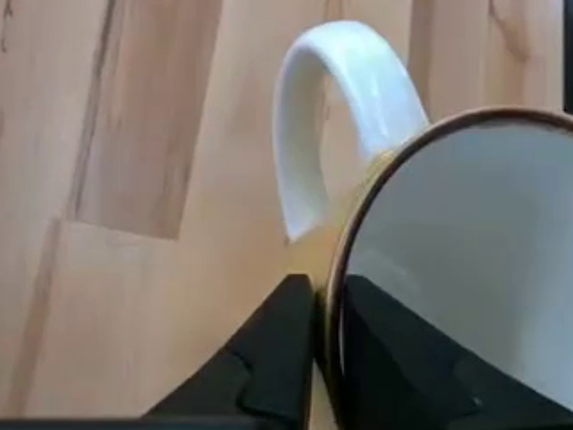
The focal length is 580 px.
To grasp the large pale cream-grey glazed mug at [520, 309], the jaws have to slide right.
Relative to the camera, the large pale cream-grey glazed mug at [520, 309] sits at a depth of 5.1 inches.
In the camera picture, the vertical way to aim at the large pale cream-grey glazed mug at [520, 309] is down.
